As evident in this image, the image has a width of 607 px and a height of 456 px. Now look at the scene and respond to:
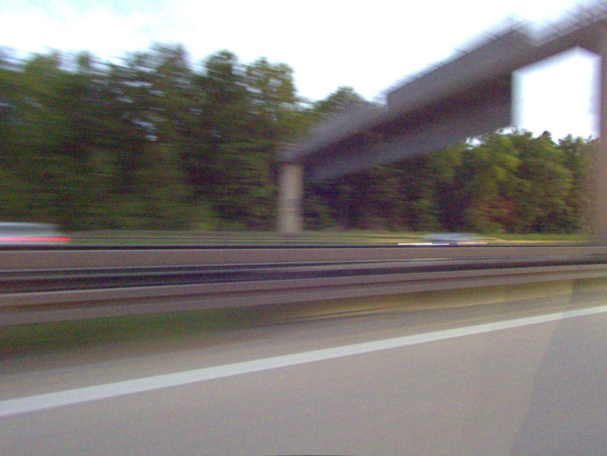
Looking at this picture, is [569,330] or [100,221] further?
[100,221]

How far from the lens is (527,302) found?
7871 mm

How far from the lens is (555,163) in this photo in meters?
64.7

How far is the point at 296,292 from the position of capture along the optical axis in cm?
530

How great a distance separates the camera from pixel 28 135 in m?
30.1

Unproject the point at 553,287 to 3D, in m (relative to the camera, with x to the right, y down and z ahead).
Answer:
(5.93, 1.35, 8.71)

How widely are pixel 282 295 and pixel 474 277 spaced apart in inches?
163

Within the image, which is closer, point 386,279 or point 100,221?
point 386,279

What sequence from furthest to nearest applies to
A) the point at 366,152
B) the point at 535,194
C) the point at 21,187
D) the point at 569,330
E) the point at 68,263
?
1. the point at 535,194
2. the point at 21,187
3. the point at 366,152
4. the point at 569,330
5. the point at 68,263

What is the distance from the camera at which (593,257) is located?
1019cm

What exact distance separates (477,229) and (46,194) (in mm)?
58278

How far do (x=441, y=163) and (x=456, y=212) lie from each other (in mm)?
13807

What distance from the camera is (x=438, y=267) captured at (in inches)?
287

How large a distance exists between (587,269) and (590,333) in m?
4.38

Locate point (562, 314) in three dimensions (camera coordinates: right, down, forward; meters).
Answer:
(4.77, 1.52, 6.76)

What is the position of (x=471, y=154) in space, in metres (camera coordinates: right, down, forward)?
(30.73, -12.81, 67.46)

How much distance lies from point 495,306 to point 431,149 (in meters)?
12.8

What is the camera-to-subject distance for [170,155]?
33872 millimetres

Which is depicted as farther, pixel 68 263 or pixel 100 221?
pixel 100 221

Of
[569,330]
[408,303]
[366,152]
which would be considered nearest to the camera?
[569,330]

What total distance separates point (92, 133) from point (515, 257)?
127 ft

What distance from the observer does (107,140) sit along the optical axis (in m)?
35.4

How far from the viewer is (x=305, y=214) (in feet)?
153
